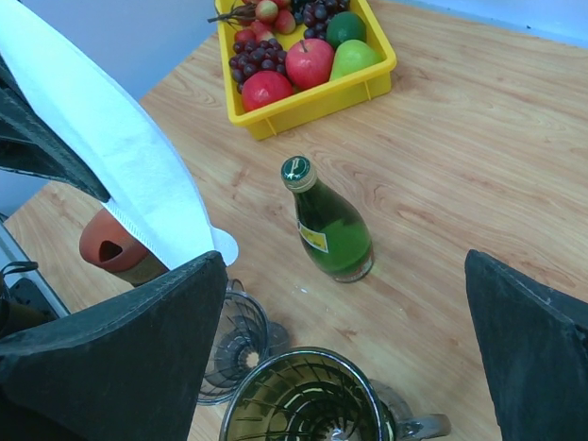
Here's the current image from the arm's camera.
Checking: how far is the green bottle at pixel <334, 233> from my camera right now? I need it in mm. Roughly is fine.
About 377 mm from the camera.
Now find how far the green bottle at pixel <334, 233> is from the paper at pixel <81, 103>. I need it in mm. Roughly is fine.
The distance is about 257 mm.
Does the green bottle at pixel <334, 233> fit in 80 mm of space side to side?
Yes.
distance camera the paper at pixel <81, 103>
I need it in mm. Roughly is fine.
Looks like 140 mm.
